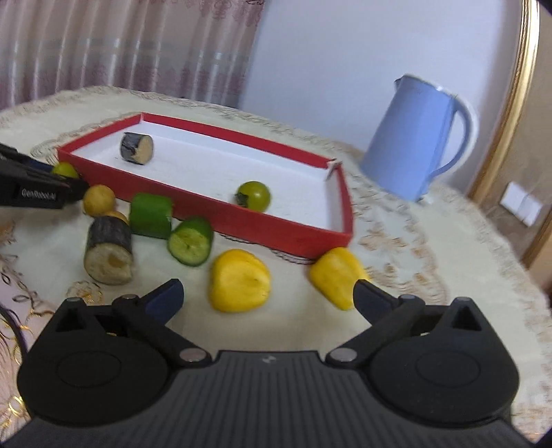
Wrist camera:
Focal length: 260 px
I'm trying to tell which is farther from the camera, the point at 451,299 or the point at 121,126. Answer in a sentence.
The farther one is the point at 121,126.

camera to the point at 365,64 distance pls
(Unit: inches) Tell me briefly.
Looks like 36.2 in.

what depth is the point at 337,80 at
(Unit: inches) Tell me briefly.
40.2 in from the camera.

